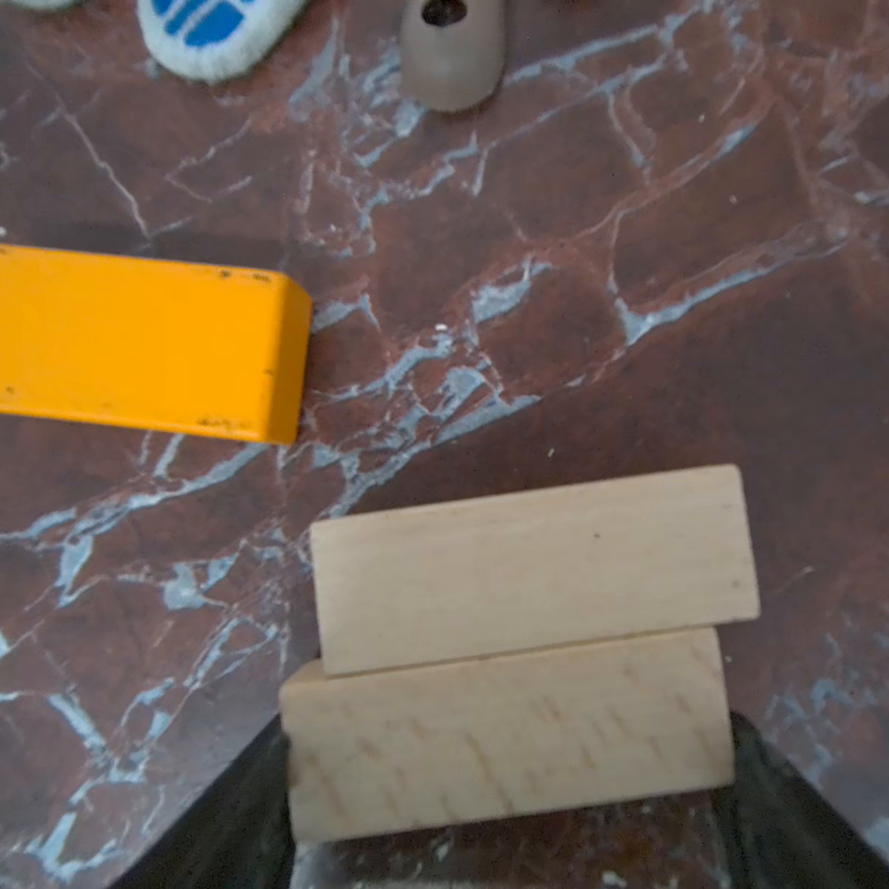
- The orange block: lateral and vertical shift needed to align the TCP?
(A) 7 cm to the left / 6 cm down
(B) 7 cm to the left / 6 cm up
(C) 7 cm to the right / 6 cm down
(D) 7 cm to the right / 6 cm up
- (B)
- How far in the gripper's pointing direction does the orange block lie beyond the fingertips?
(A) 6 cm
(B) 4 cm
(C) 3 cm
- (C)
